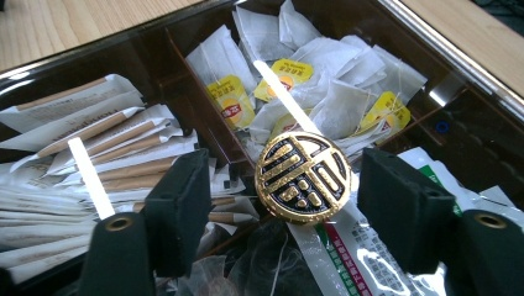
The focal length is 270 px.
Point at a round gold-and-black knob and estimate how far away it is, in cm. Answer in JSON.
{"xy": [303, 176], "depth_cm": 8.6}
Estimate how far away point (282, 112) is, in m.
0.140
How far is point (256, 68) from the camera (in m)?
0.167
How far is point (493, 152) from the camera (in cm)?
15.0
